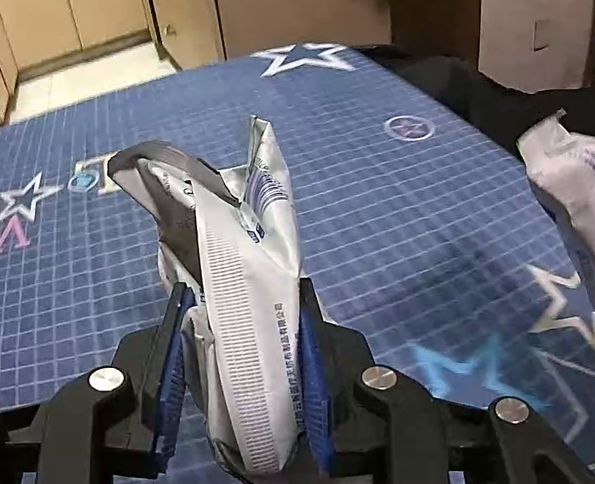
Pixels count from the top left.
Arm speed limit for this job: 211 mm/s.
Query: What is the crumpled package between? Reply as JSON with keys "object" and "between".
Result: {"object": "crumpled package", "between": "gripper fingers"}
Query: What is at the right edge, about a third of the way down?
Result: A pale crumpled package
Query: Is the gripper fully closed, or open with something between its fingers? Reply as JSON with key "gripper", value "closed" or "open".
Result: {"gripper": "open"}
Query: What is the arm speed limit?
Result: 211 mm/s
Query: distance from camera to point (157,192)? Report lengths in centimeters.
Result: 14.1
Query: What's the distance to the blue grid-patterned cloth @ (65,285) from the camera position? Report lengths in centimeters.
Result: 25.7
